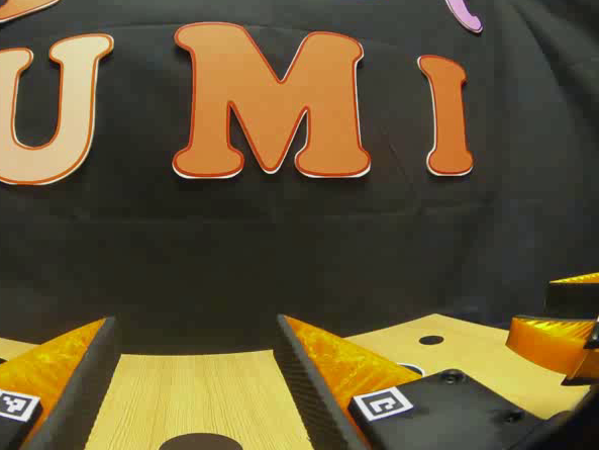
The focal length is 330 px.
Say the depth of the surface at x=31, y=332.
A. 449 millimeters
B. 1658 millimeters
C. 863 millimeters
A. 449 millimeters

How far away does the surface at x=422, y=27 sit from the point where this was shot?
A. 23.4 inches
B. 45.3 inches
A. 23.4 inches

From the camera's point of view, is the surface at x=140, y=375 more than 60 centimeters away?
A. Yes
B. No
B. No

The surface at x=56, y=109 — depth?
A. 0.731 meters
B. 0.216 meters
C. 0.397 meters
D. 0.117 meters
C. 0.397 meters

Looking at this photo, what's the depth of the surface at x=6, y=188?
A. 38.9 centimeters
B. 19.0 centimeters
A. 38.9 centimeters

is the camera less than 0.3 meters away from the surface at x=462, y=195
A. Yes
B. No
B. No

